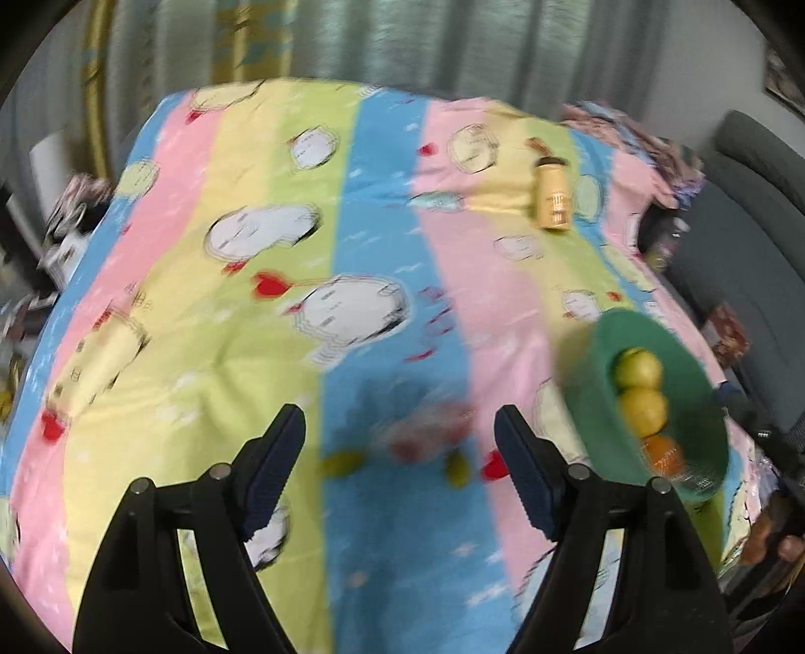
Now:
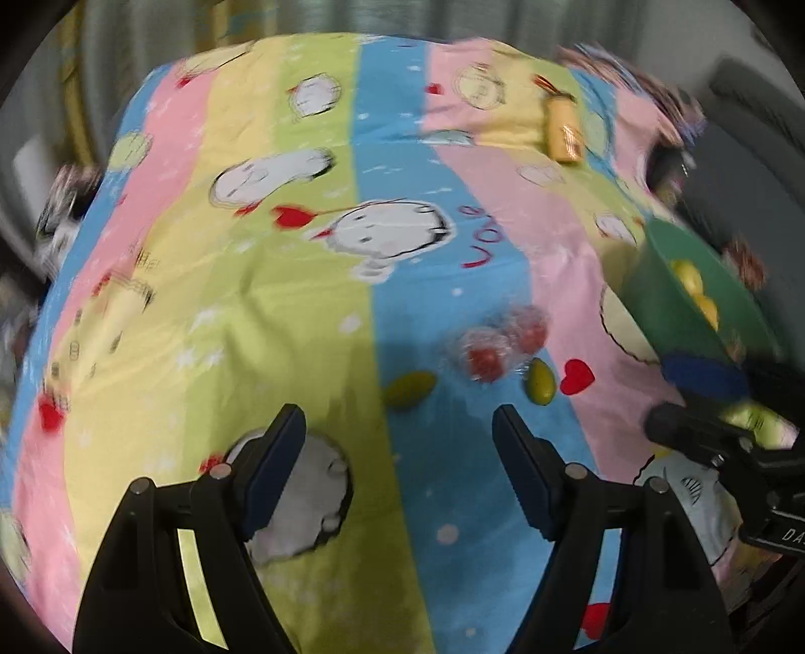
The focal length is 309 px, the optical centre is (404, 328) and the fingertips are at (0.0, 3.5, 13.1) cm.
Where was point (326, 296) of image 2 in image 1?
[285, 377]
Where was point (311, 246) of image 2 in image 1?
[280, 323]
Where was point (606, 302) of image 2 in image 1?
[543, 396]
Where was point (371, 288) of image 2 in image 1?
[322, 374]
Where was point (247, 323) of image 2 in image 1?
[220, 391]
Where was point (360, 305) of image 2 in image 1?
[311, 389]
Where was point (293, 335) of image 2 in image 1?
[255, 407]
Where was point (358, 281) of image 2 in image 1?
[313, 366]
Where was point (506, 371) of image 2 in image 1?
[425, 460]
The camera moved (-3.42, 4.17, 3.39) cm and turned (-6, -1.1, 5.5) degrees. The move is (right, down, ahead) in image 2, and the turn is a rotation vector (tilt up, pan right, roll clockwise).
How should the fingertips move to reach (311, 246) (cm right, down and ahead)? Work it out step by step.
Match in image 1: (280, 323)
Lens distortion: too large to triangulate
Depth ≈ 22.7 cm
Right of the camera ≈ -7.2 cm
Down from the camera ≈ -6.4 cm
Offset = (right, down, depth) - fingertips = (-7.2, -6.4, 22.7) - (0.0, 3.5, 13.1) = (-7.2, -9.9, 9.6) cm
Between the fingers? no
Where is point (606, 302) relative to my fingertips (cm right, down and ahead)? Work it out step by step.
Match in image 1: (543, 396)
Lens distortion: too large to triangulate
Depth ≈ 20.4 cm
Right of the camera ≈ 15.8 cm
Down from the camera ≈ -2.0 cm
Offset = (right, down, depth) - fingertips = (15.8, -2.0, 20.4) - (0.0, 3.5, 13.1) = (15.8, -5.5, 7.3) cm
Between the fingers? no
